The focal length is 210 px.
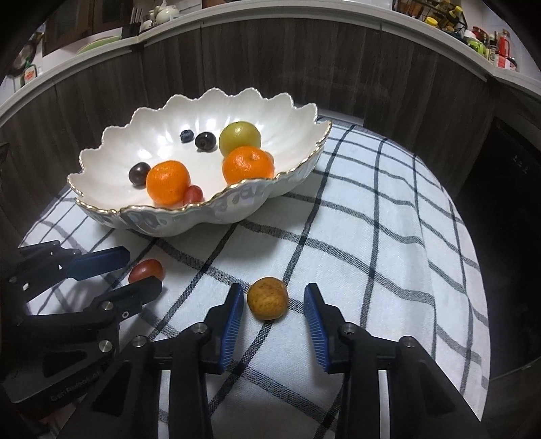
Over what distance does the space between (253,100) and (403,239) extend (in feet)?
0.914

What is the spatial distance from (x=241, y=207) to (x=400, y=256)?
0.438 feet

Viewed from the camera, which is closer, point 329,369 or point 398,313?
point 329,369

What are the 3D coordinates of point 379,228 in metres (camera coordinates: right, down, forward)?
(0.097, -0.004, 0.174)

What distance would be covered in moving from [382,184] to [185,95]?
0.854 m

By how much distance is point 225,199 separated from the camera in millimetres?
110

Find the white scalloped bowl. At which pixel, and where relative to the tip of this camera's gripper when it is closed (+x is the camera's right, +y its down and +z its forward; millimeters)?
(243,203), offset (-19, -54, -7)

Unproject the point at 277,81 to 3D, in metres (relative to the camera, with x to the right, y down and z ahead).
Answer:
(0.014, -0.492, 0.550)

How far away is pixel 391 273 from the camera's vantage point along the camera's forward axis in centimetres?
14.2

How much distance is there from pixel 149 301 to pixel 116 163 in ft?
0.659

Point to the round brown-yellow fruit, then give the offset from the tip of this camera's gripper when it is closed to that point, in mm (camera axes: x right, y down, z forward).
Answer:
(267, 298), offset (-4, 1, -15)

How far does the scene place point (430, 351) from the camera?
8.5cm

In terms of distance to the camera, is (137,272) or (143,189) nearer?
(137,272)

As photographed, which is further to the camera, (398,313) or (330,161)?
(330,161)

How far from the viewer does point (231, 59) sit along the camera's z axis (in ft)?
1.708

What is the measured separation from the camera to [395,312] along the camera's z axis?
4.76 inches

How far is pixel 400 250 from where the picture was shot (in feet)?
0.511

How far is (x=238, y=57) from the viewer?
1.671 ft

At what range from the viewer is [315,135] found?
0.186 metres
